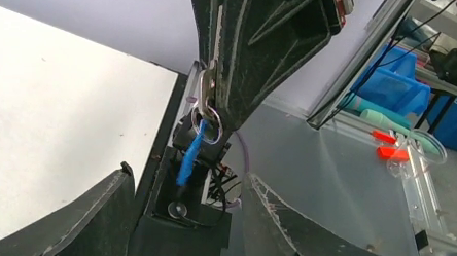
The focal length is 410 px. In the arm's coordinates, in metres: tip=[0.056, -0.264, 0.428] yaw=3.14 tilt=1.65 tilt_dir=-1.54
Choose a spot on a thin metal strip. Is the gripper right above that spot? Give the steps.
Thin metal strip: pixel (218, 29)
Spot straight below the gripper: below the image
Error right in the image ≈ 0.003 m
Error up in the image ≈ 0.060 m
Image right, in the arm's axes = (cos(yaw), sin(yaw)) = (cos(3.14), sin(3.14)) = (-1.000, 0.002)
Image up, in the arm's axes = (-sin(yaw), cos(yaw)) = (-0.002, -1.000)
Move = error right × image right + error up × image up = 0.003 × (-1.000, 0.002) + 0.060 × (-0.002, -1.000) = (-0.003, -0.060) m
Goal = tip + move = (0.056, -0.264) + (-0.003, -0.060) = (0.053, -0.324) m
Distance to move = √((-0.003)² + (-0.060)²) = 0.060 m
Lined up (within 0.02 m)? 0.060 ≥ 0.02, so no
